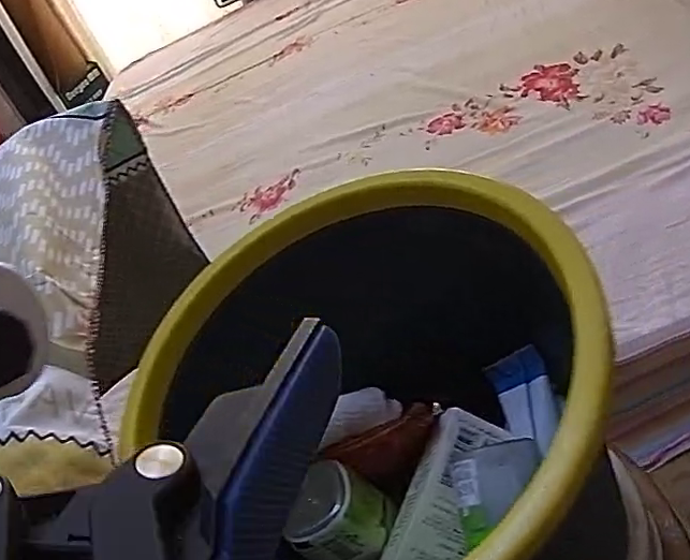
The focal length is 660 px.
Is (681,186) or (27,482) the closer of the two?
(27,482)

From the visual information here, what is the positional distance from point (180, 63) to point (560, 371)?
2186 millimetres

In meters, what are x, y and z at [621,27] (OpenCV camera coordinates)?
(0.540, -0.501, 1.159)

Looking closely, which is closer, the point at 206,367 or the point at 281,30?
the point at 206,367

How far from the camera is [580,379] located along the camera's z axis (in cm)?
21.3

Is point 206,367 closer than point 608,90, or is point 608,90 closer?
point 206,367

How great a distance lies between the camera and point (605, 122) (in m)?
0.998

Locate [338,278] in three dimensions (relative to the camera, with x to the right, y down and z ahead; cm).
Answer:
(-0.4, -0.1, 36.7)

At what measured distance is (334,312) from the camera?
1.235 feet

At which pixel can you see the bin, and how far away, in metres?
(586,312), 0.227 metres

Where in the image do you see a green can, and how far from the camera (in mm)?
[339, 521], 338 mm

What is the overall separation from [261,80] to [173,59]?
738mm

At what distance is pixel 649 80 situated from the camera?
1.011 metres

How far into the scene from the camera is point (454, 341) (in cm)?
37.7

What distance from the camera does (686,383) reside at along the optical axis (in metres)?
0.756

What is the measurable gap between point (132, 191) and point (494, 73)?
2.992ft

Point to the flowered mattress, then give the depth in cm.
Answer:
[532,65], 120.7 cm

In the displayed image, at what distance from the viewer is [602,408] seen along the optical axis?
205mm

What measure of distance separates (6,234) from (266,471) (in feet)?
1.302

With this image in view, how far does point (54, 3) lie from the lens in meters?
2.602
